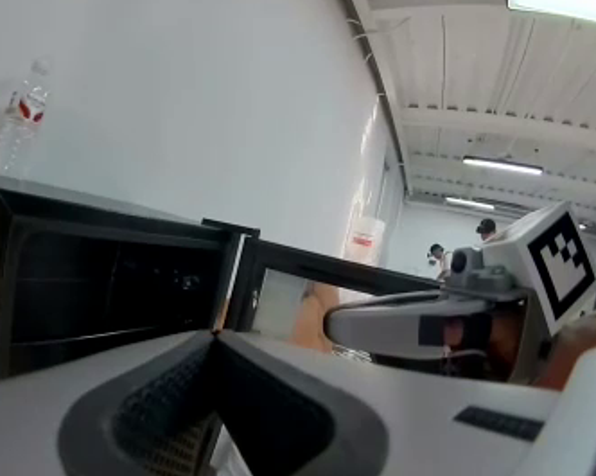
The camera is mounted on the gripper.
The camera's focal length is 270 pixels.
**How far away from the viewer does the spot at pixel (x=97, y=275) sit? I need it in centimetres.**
51.3

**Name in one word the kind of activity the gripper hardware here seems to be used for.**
Manipulation

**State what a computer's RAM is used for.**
Temporarily holding data in use

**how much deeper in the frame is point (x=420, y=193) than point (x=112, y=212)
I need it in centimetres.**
614.0

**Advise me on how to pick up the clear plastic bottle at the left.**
Grip it gently around the middle so the thin plastic doesn't crush or tip over.

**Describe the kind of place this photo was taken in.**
Large indoor room with white walls

